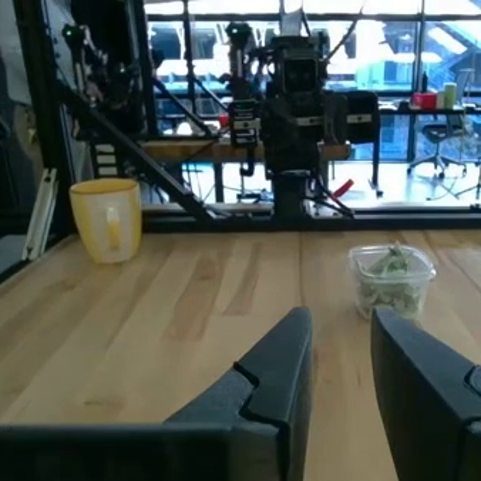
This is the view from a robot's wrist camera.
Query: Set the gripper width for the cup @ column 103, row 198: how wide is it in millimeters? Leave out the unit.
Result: 78
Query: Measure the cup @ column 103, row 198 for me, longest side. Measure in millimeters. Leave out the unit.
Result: 116
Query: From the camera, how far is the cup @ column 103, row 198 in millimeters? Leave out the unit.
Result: 583
